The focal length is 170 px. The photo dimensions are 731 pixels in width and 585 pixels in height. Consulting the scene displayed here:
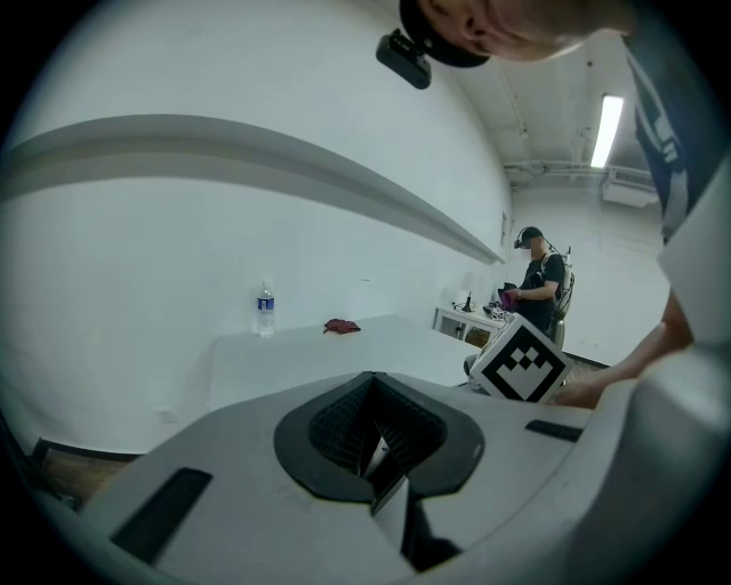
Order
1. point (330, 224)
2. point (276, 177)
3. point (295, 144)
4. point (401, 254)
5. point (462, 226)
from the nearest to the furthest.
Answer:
point (295, 144)
point (276, 177)
point (330, 224)
point (401, 254)
point (462, 226)

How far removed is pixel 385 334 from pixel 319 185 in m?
0.728

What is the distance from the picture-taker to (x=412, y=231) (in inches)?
42.46

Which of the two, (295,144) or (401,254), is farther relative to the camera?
(401,254)

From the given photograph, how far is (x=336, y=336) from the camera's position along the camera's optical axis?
0.718 meters

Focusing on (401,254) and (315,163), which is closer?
(315,163)

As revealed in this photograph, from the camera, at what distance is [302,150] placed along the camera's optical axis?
485 mm

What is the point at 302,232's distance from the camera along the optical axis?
653 millimetres

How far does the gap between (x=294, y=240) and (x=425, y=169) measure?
81.2cm

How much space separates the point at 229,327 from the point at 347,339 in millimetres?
476

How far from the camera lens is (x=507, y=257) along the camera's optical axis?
2943 mm

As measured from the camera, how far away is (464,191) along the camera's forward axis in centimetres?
119.9

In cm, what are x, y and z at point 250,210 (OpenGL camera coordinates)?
(-41.0, 28.4, -51.1)

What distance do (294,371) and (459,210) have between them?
4.825ft

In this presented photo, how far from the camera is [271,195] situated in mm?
541

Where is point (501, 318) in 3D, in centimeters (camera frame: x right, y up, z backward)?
(108.5, -22.0, -117.2)

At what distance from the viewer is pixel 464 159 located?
1138 millimetres
